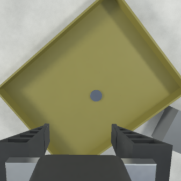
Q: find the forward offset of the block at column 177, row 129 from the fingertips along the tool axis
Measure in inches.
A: 4.3 in
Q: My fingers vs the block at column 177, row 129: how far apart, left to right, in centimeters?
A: right 17.0 cm
